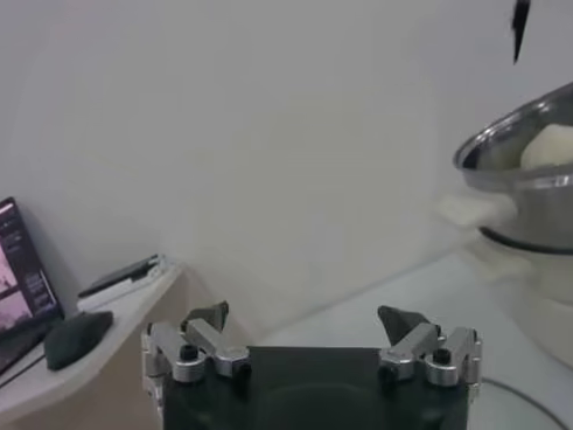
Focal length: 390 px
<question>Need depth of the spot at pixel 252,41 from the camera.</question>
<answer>Around 0.631 m</answer>
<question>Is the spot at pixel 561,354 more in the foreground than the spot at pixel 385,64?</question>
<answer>Yes</answer>
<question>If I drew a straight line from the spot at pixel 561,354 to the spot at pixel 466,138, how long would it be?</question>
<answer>Around 0.381 m</answer>
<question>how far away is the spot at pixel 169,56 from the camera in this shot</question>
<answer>Around 0.648 m</answer>
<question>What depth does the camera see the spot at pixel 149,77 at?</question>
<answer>Around 0.659 m</answer>
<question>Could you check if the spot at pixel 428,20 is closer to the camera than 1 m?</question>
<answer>Yes</answer>
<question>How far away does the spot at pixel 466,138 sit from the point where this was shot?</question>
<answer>Around 0.636 m</answer>
